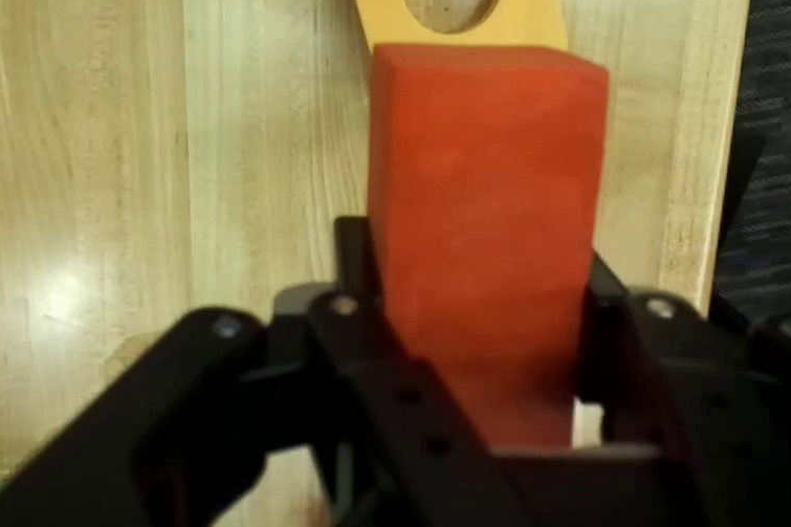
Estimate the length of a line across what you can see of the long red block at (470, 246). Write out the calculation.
Actual size ≈ 3.8 cm
Edge pixels: (374, 244), (589, 249)
Apparent size = √((589 - 374)² + (249 - 244)²) = 215 px
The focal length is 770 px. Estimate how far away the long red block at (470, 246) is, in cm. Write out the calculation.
Depth = focal length × actual size / apparent size = 770 × 3.8 / 215 = 13.6 cm
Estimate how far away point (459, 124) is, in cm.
13.0
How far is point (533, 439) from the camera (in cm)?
14.5
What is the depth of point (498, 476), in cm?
8.0
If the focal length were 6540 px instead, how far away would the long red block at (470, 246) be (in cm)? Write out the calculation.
Depth = focal length × actual size / apparent size = 6540 × 3.8 / 215 = 115.6 cm
